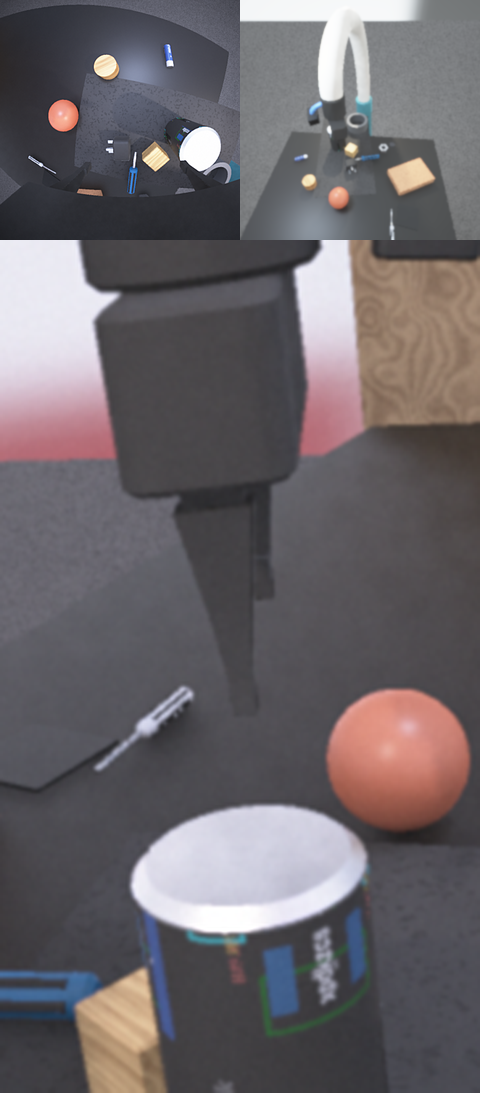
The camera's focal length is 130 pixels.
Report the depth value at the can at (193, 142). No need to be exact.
around 14 cm
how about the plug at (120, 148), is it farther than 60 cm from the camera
no
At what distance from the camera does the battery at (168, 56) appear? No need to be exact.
around 23 cm
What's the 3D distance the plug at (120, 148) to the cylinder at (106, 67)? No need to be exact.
around 16 cm
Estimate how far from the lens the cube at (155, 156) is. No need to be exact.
around 23 cm
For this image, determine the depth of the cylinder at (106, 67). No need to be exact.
around 23 cm
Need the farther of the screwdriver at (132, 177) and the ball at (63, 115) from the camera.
the screwdriver
